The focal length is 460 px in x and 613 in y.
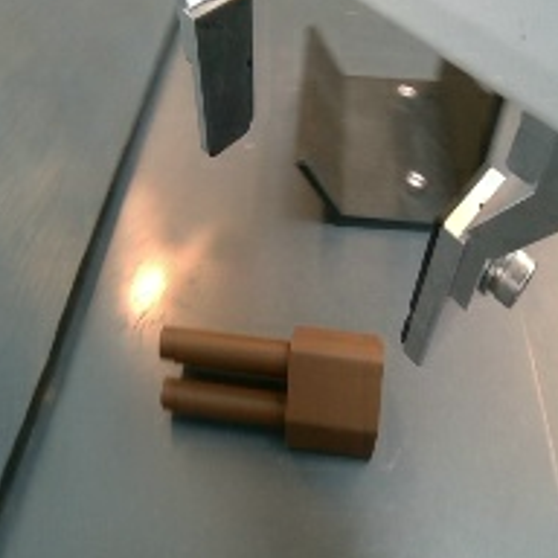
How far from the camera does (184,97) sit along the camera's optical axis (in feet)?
1.177

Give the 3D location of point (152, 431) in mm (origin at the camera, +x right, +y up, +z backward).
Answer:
(-61, -55, -218)

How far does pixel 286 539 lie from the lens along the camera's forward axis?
0.191m

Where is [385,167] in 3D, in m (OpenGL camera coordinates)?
(0.070, 0.055, -0.303)

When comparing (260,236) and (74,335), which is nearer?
(74,335)

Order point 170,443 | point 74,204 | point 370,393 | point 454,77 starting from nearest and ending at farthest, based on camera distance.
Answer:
point 370,393 < point 170,443 < point 74,204 < point 454,77

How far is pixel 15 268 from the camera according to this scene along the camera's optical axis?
9.12 inches

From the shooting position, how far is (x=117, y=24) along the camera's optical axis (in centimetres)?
34.8

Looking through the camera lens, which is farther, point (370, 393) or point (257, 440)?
point (257, 440)

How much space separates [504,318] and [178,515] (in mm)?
187

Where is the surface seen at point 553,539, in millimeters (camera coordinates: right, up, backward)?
(118, -84, -189)

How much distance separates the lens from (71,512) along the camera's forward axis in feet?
0.652

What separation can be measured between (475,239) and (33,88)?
270 mm

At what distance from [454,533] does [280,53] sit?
1.011ft

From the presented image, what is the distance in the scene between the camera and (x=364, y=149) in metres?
0.312

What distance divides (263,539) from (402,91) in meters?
0.257

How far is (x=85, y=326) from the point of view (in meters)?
0.250

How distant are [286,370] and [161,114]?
214mm

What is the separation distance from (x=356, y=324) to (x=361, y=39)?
23.2 centimetres

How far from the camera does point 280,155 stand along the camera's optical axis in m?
0.322

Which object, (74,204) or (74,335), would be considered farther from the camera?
(74,204)

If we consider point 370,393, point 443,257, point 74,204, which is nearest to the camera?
point 443,257

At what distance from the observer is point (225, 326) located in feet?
0.816
